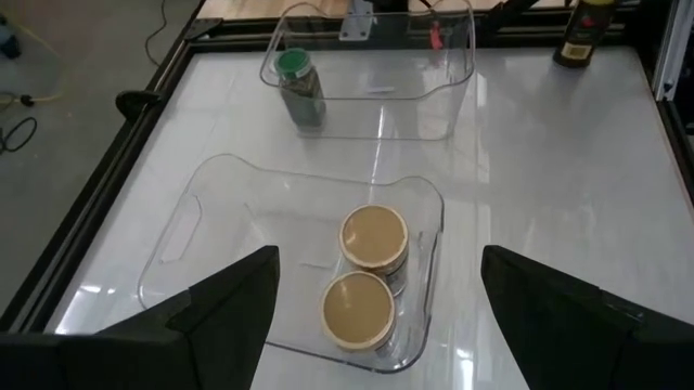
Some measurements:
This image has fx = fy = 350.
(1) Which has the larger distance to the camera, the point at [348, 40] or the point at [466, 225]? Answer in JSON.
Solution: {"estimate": "point at [348, 40]"}
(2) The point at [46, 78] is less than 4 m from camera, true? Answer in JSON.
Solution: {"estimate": true}
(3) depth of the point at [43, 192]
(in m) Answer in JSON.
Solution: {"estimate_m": 1.741}
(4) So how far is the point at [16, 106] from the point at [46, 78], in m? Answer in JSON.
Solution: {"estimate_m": 0.255}
